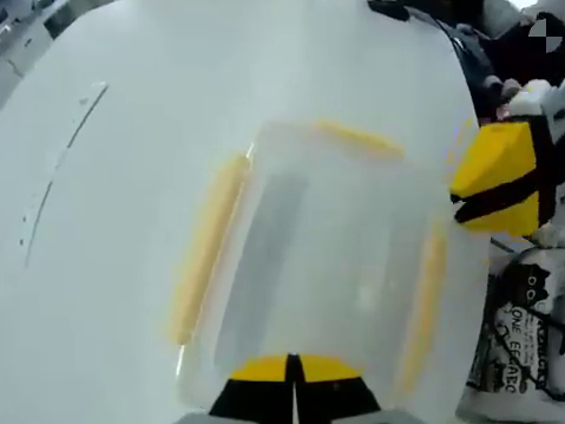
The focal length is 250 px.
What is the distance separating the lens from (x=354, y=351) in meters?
0.18

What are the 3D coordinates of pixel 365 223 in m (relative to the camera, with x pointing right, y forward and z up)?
(0.074, 0.214, -0.010)

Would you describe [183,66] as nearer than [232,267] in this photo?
No

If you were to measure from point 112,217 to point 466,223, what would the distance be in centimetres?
27.7

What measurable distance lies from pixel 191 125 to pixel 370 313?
255mm

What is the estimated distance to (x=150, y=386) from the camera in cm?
15.8

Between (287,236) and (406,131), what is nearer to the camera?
(287,236)

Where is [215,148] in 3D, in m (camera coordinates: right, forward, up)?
(-0.066, 0.236, 0.064)

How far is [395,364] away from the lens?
0.17 metres

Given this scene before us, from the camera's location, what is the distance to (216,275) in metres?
0.20

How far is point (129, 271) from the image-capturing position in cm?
19.4

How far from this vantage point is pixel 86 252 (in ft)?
0.65

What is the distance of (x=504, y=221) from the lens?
7.2cm

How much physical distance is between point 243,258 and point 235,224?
0.03m

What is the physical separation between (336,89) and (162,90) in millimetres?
218

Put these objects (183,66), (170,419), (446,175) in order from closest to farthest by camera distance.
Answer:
(170,419)
(446,175)
(183,66)

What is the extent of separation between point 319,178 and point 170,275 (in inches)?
6.23

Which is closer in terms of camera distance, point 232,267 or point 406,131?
point 232,267

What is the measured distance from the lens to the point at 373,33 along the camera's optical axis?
0.33 meters

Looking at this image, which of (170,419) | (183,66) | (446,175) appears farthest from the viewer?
(183,66)

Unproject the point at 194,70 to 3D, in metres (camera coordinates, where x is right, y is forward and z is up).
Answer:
(-0.117, 0.279, 0.191)

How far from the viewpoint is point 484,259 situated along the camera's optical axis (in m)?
0.21

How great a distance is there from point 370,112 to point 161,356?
1.073ft
